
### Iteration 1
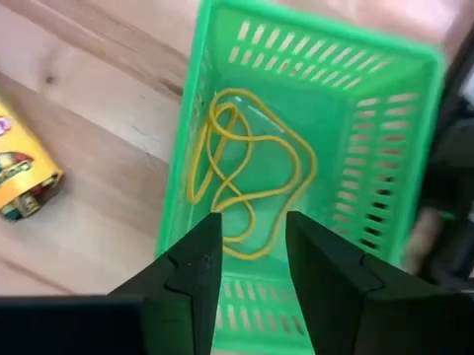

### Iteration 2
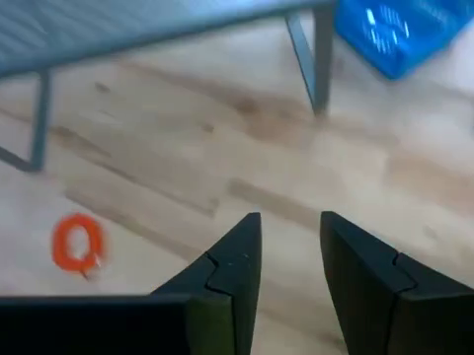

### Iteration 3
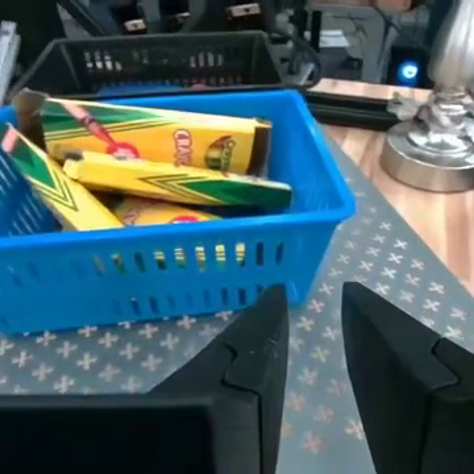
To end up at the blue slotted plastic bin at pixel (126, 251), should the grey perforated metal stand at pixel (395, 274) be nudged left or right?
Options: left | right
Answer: left
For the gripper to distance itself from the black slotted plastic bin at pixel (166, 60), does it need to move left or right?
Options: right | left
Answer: right
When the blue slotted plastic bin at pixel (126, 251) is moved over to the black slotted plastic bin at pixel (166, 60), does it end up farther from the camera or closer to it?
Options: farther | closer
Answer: farther
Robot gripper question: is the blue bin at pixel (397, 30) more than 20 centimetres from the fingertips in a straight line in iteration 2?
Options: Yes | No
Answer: Yes
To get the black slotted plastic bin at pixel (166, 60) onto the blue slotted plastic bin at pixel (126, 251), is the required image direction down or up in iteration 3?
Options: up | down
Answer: down
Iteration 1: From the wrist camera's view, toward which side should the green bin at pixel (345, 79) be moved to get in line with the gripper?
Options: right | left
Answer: left
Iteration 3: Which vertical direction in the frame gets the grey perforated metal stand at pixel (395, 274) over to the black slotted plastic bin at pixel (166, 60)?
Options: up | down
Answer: up
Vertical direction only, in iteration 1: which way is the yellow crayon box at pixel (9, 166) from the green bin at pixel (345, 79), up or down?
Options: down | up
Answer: down
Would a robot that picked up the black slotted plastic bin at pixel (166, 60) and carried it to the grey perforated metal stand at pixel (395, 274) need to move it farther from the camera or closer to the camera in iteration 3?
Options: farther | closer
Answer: closer
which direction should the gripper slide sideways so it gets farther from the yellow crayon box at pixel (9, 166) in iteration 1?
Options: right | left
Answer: right
